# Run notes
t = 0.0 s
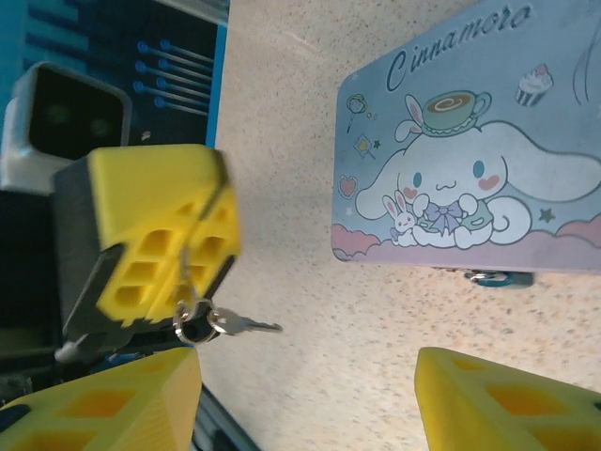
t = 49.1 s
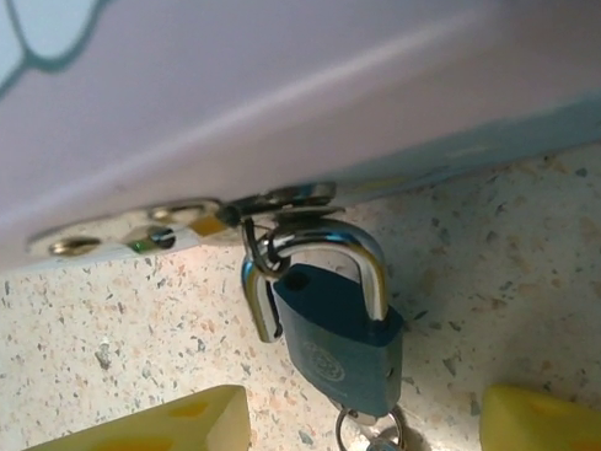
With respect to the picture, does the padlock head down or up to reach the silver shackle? up
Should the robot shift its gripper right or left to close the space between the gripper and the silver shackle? left
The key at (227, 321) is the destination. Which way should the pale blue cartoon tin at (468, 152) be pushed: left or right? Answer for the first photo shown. left
